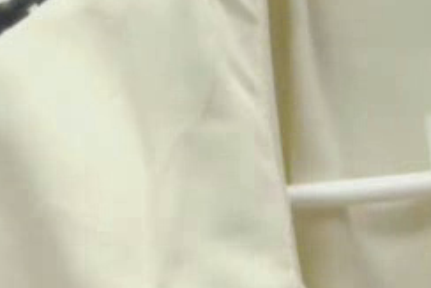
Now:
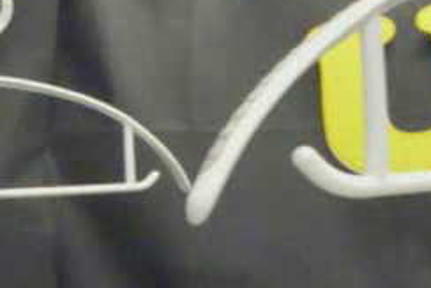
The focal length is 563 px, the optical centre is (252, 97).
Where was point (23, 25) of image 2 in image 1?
hidden
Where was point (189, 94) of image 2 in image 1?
hidden
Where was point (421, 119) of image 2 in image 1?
out of view
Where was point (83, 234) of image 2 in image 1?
hidden
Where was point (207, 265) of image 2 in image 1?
hidden
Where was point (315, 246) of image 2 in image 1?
out of view
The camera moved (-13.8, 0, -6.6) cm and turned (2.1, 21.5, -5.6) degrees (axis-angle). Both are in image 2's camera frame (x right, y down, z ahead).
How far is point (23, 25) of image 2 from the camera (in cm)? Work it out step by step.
Match in image 1: hidden, so can't triangulate
Depth by eye ≈ 106.2 cm
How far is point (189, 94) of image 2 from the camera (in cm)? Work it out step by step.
Match in image 1: hidden, so can't triangulate
Depth by eye ≈ 104.4 cm
